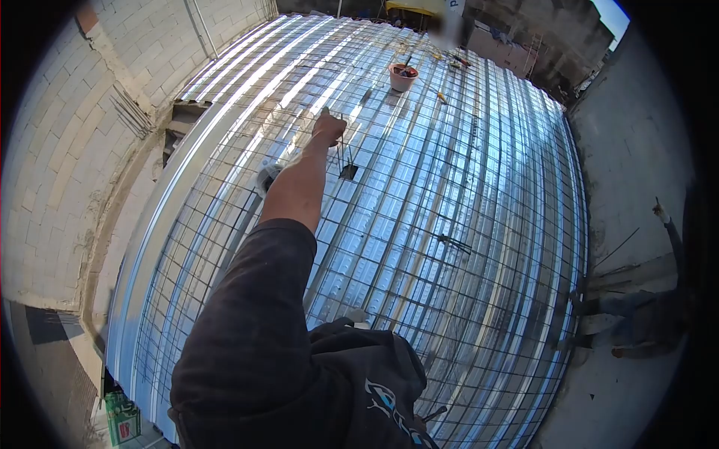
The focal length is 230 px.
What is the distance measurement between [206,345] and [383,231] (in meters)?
1.357

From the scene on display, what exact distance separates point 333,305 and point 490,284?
1066mm

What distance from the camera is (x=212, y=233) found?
4.737 ft

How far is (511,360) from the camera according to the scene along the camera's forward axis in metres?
1.154

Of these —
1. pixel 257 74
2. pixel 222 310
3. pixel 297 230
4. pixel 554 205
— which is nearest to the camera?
pixel 222 310

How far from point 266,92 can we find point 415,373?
2414mm

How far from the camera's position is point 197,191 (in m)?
1.547

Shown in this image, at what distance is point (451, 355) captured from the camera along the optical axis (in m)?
1.191

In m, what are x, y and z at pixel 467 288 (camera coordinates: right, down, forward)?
(0.742, 0.335, 1.296)

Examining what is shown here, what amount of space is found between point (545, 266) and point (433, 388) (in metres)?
1.267

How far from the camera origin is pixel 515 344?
3.898 feet

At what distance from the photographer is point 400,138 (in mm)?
1643

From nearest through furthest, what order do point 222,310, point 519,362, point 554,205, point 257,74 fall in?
1. point 222,310
2. point 519,362
3. point 554,205
4. point 257,74

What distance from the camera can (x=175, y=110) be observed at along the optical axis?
187.5cm

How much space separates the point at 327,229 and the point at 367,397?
49.64 inches

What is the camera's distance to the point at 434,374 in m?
1.166

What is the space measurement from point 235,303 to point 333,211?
52.59 inches

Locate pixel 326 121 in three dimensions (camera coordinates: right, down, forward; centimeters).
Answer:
(-5.4, -26.2, 48.3)

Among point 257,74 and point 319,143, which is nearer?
point 319,143

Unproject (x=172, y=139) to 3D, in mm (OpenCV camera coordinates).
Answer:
(-2208, -1187, 2034)

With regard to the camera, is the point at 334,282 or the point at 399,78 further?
the point at 399,78

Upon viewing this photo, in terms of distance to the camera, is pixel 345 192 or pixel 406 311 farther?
pixel 345 192

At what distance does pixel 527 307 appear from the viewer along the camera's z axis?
4.128 ft
